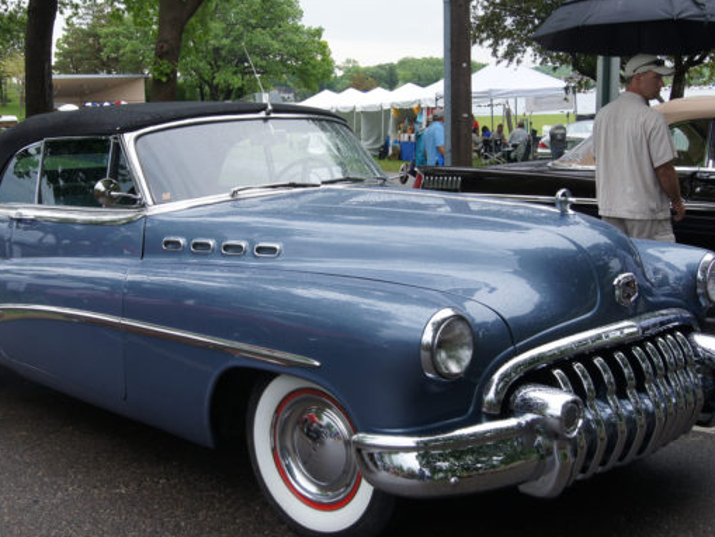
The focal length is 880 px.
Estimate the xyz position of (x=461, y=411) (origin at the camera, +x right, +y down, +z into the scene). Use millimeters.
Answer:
(310, 427, 2666)

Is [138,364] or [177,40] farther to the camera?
[177,40]

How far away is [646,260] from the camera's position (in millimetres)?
3818

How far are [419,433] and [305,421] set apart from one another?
1.85ft

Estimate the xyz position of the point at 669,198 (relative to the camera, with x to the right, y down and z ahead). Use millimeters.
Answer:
(1813, -406, 5211)

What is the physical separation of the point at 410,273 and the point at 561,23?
15.3 ft

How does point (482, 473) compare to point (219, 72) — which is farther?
point (219, 72)

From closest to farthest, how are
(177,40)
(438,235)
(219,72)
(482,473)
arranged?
(482,473) < (438,235) < (177,40) < (219,72)

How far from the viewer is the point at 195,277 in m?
3.31

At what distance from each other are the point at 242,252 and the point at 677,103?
4.64 meters

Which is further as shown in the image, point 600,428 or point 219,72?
point 219,72

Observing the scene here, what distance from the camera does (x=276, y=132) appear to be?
423cm

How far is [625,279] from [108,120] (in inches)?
93.1

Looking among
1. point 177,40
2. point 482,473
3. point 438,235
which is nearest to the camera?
point 482,473

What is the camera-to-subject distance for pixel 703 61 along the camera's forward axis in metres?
19.2

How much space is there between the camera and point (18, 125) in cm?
466

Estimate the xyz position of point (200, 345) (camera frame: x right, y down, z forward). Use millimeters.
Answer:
(-568, 276, 3173)

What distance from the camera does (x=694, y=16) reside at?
6.66 m

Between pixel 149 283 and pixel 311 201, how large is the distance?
2.61 ft

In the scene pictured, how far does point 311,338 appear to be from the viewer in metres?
2.80

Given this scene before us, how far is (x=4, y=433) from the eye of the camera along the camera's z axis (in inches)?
172

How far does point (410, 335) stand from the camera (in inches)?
102

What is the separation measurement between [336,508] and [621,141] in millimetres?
3114
